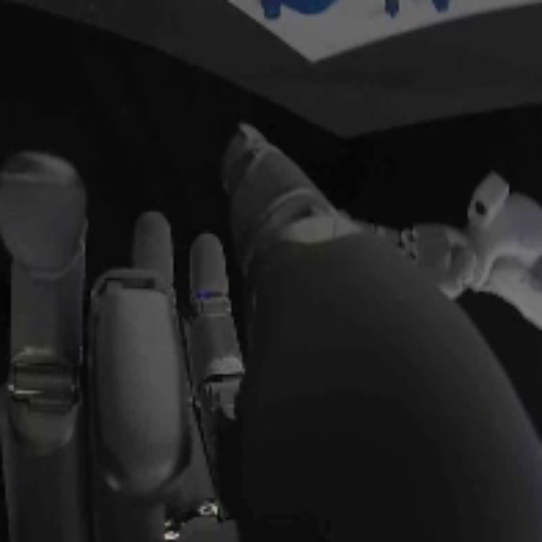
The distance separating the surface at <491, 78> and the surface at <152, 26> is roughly 528 mm.
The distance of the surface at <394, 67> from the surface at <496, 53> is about 157 mm.
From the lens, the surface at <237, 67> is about 505 mm away.
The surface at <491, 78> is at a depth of 535 mm.
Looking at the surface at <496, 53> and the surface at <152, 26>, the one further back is the surface at <496, 53>.
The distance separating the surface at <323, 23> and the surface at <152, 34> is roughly 199 mm.
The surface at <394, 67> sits 524 mm from the camera.
